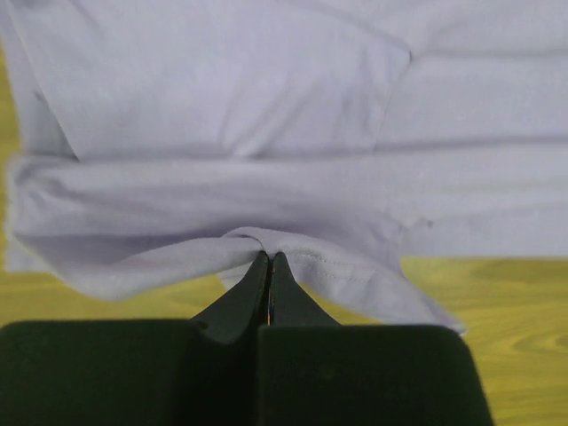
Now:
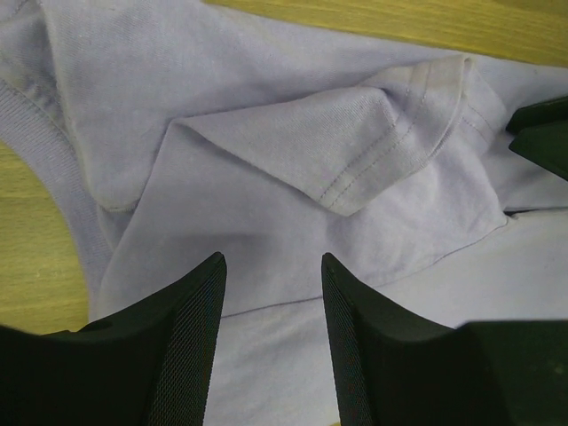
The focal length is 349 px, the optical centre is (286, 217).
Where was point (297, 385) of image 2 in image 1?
hidden
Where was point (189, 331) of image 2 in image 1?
on the gripper
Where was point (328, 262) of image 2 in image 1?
on the gripper
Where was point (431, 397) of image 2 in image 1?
on the gripper
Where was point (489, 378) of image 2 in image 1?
on the gripper
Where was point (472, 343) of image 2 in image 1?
on the gripper
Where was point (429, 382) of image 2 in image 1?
on the gripper
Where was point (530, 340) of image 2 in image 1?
on the gripper
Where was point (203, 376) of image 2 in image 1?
on the gripper
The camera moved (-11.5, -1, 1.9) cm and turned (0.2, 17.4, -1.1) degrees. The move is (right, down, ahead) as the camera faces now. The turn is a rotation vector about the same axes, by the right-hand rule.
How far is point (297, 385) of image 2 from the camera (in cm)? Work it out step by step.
Same point in image 1: hidden, so can't triangulate
Depth ≈ 20.6 cm
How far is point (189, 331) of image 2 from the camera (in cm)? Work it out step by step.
Same point in image 1: it moves with the camera, so can't triangulate
Depth ≈ 9.4 cm
